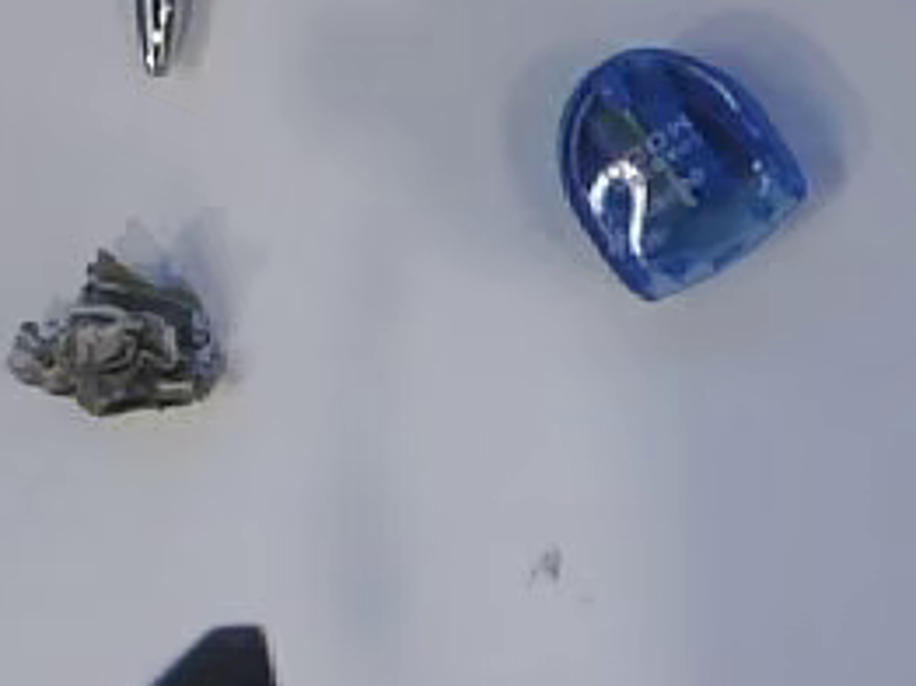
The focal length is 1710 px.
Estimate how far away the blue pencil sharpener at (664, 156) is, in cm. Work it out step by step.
Physical size ≈ 4.1 cm
Edges: (602, 63), (734, 261)
Size in pixels = √((734 - 602)² + (261 - 63)²) = 238 px
Distance from the camera = focal length × physical size / size in pixels = 1710 × 4.1 / 238 = 29.5 cm
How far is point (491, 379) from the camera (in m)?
0.320
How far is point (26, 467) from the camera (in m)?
0.347
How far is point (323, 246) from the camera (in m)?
0.328
